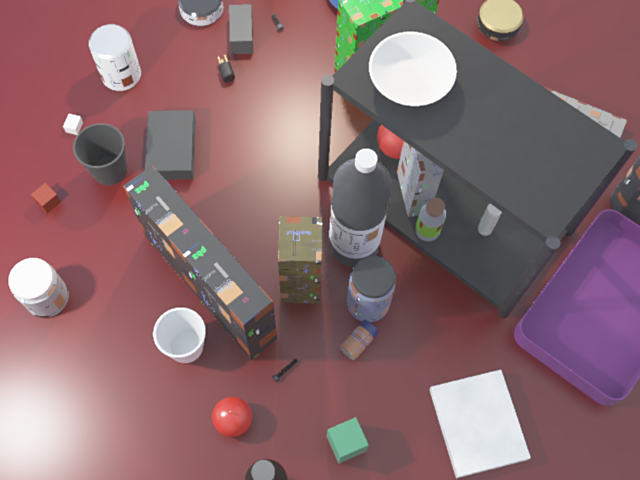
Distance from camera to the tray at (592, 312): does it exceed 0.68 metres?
Yes.
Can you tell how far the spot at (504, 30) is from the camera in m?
1.6 metres.
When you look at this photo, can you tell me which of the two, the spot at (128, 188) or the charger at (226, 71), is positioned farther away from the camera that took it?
The charger at (226, 71).
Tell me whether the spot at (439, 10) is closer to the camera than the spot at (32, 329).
No.
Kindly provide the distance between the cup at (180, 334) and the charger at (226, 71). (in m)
0.5 metres.
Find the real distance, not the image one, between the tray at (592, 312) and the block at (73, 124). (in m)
1.0 metres.
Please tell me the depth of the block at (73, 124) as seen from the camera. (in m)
1.5 metres.
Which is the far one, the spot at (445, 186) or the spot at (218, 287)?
The spot at (445, 186).
